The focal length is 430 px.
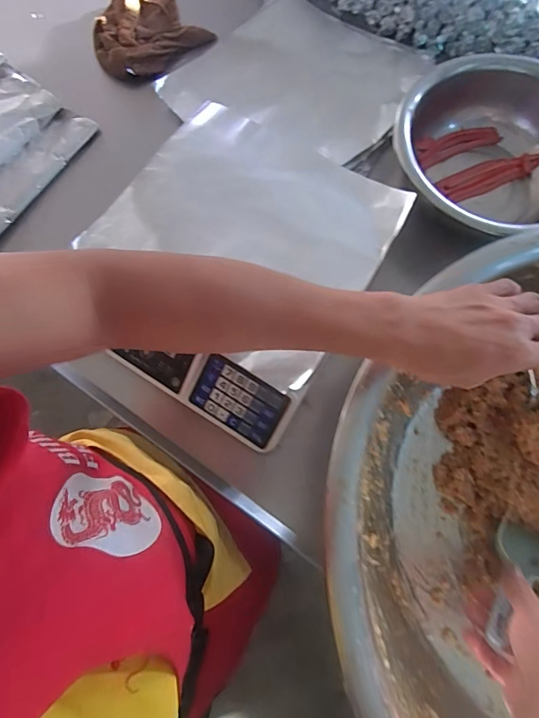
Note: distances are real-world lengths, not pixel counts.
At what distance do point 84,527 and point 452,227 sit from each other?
0.599 m

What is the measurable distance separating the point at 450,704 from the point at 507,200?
2.098ft

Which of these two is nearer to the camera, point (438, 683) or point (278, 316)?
point (278, 316)

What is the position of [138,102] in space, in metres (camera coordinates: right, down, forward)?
(-0.235, -0.463, 0.703)

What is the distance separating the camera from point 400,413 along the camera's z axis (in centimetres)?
54.2

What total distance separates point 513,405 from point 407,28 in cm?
64.6

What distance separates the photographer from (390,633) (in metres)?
0.474

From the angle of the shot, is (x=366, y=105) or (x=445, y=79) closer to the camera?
(x=445, y=79)

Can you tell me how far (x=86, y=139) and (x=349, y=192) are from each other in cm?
44.9

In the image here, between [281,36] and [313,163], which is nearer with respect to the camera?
[313,163]

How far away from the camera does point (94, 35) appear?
0.681 metres

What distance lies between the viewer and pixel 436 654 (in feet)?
1.688

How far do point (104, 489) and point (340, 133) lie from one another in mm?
583

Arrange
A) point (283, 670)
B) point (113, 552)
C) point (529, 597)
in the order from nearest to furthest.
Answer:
point (113, 552) → point (529, 597) → point (283, 670)

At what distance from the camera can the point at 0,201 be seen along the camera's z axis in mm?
626

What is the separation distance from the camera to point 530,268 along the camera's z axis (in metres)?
0.451

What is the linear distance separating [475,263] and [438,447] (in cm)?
25.2

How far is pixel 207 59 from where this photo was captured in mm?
680

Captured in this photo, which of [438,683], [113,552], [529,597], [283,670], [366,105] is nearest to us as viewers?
[113,552]

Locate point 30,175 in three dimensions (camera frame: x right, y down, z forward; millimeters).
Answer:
(-378, -294, 635)

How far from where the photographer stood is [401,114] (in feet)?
1.814

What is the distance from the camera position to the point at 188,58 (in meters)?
0.683

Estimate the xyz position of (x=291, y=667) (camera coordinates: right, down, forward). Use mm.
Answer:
(54, 769, 1210)
